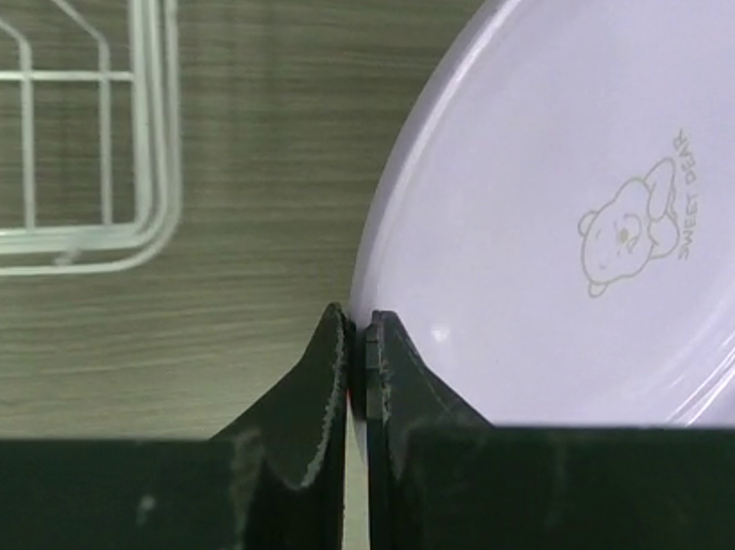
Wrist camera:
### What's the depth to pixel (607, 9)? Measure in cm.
14.7 cm, roughly.

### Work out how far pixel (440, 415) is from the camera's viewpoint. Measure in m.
It's roughly 0.087 m from the lens.

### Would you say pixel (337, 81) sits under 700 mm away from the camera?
Yes

